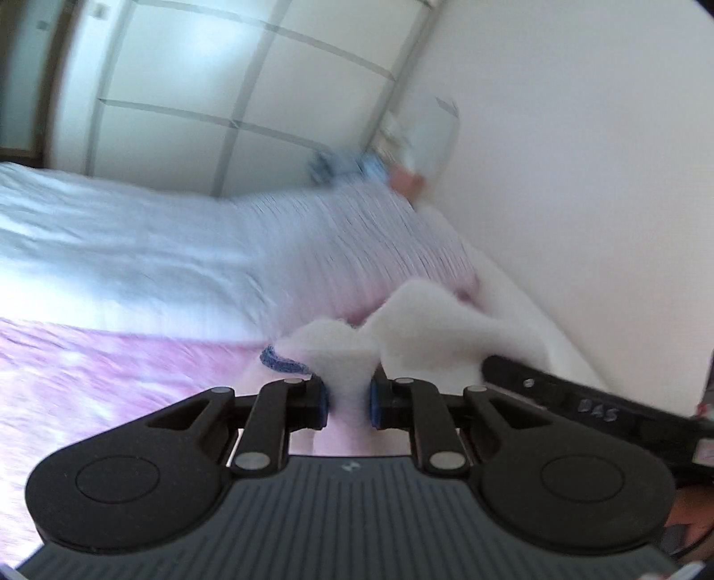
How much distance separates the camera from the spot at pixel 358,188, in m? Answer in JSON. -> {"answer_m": 1.3}
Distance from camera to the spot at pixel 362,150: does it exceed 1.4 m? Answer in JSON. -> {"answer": true}
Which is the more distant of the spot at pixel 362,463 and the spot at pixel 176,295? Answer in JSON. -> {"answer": "spot at pixel 176,295"}
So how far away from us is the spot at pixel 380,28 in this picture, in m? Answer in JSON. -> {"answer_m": 1.7}
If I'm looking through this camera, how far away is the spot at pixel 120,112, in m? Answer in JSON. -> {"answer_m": 1.4}
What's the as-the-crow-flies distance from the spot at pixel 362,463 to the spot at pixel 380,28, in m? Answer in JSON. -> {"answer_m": 2.4}
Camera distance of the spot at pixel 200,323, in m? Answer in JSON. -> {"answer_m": 0.7}
